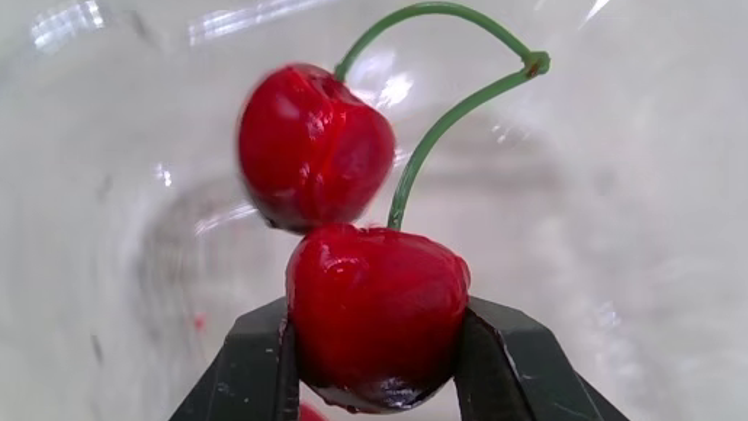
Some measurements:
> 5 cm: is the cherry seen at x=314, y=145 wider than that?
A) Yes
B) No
B
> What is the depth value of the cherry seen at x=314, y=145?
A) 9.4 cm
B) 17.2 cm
A
